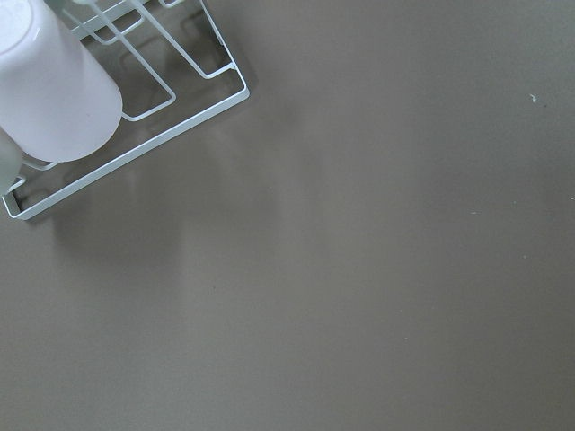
[request] does the camera sit more than 20 centimetres from the spot at (30, 280)
Reply YES or NO.
[reply] YES
[request] For this image, determine the depth of the spot at (89, 158). A rough figure will do. Don't use digits.
[reply] thirty-six centimetres
[request] Along the viewing direction, how far away is the spot at (343, 295)? A rough figure will do. Don't use digits.
[reply] thirty-three centimetres
